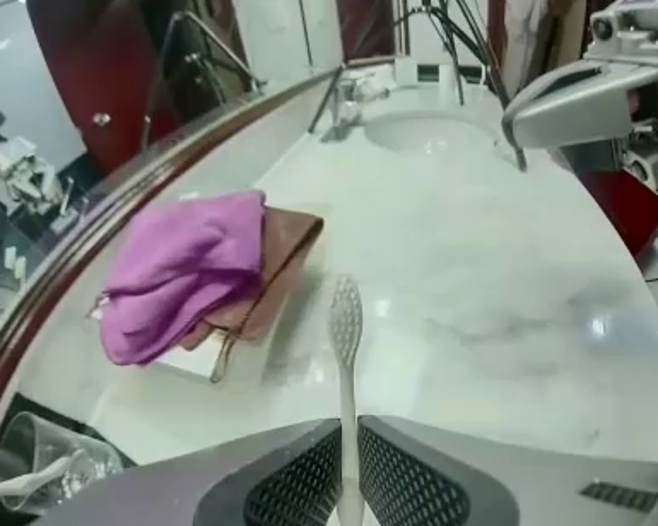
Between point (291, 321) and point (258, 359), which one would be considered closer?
point (258, 359)

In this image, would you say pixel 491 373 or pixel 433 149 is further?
pixel 433 149

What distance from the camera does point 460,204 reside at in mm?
335

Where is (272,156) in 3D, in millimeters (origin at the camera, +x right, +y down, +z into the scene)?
(-119, -225, 520)

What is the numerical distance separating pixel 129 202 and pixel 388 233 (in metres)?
0.306

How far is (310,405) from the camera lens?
0.184 meters

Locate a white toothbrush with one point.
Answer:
(347,366)

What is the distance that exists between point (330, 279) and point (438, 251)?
0.127m

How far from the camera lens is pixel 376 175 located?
0.433 m

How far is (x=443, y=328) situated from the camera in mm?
210

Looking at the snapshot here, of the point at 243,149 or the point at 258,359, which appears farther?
the point at 243,149

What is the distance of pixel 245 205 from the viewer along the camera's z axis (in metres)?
0.208

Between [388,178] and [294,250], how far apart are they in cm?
26.7

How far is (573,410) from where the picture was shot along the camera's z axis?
13.1cm

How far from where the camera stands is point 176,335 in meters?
0.180

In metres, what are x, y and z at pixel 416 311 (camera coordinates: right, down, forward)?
(0.082, 0.045, 0.228)

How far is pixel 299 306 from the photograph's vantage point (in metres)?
0.257

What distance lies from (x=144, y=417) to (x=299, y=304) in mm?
191
